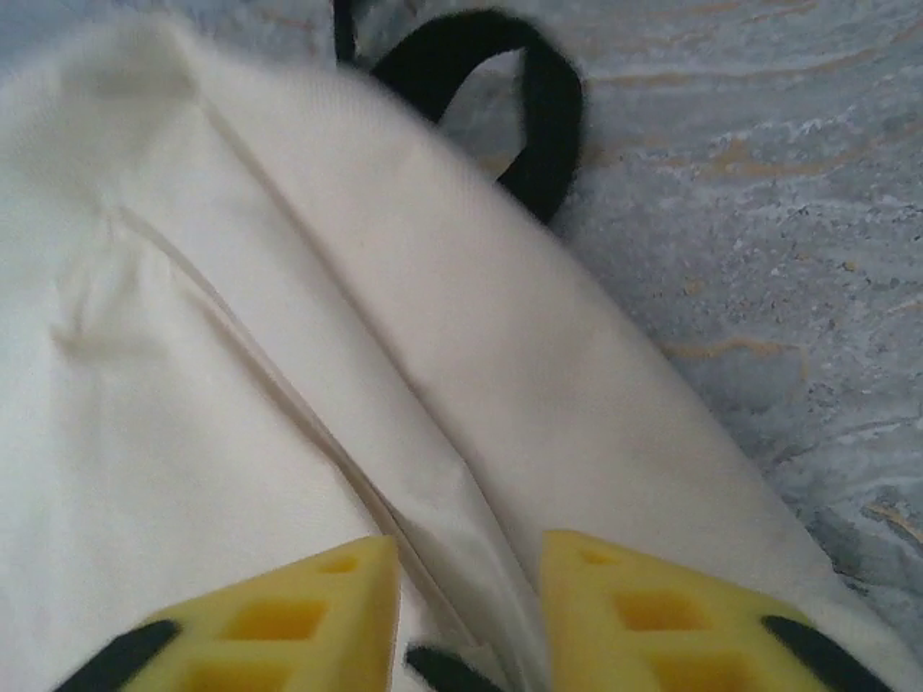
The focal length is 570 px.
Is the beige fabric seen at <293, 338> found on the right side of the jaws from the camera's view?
Nope
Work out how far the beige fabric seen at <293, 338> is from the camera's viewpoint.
Approx. 0.157 m
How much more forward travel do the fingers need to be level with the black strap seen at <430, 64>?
Approx. 0.125 m
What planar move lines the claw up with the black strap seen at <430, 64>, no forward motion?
Left by 0.011 m, then up by 0.077 m
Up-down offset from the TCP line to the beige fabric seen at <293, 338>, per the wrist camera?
Up by 0.007 m
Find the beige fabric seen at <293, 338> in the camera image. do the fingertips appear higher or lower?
Lower
